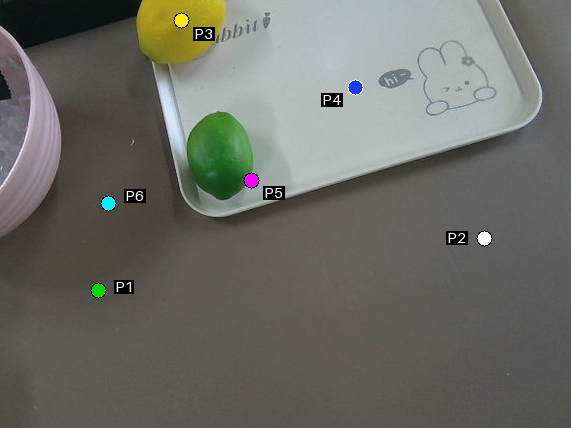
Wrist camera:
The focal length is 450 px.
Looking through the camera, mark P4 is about 15.7 inches away.
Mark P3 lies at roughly 14.7 inches from the camera.
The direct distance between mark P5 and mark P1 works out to 6.2 inches.
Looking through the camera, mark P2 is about 14.0 inches away.
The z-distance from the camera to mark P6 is 15.6 inches.
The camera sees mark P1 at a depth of 14.9 inches.
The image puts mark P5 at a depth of 15.2 inches.
